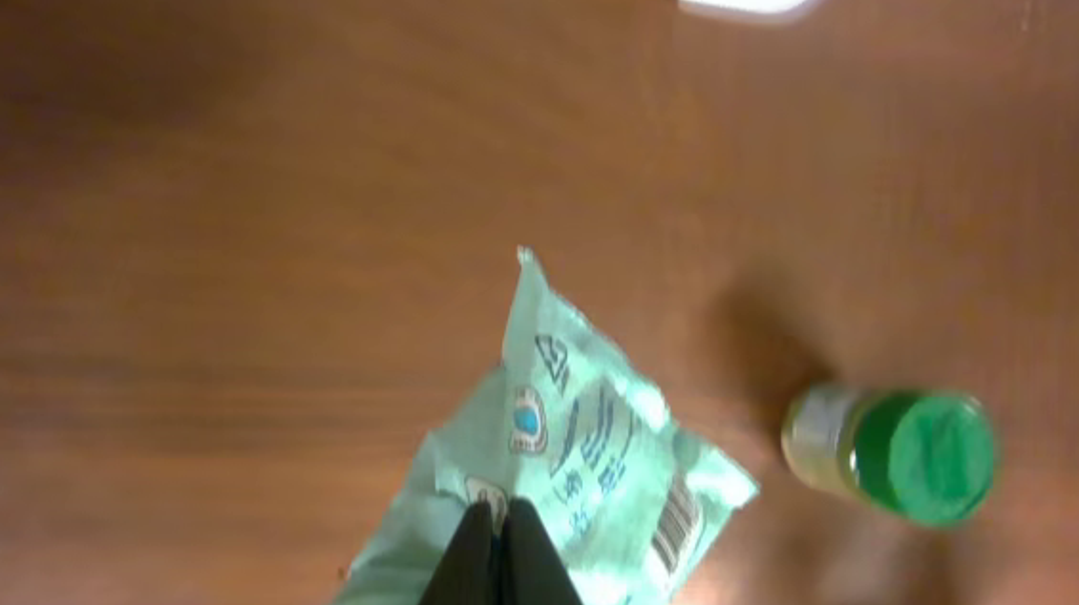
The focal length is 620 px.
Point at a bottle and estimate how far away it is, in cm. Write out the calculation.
Location: (892, 447)
Endpoints: (884, 508), (894, 390)
Size in the image = √((894 − 884)² + (508 − 390)²) = 118 px
Real size ≈ 6.1 cm
Depth = focal length × real size / size in the image = 620 × 6.1 / 118 = 32.1 cm
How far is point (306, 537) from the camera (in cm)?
32.4
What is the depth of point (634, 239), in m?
0.37
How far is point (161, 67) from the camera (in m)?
0.32
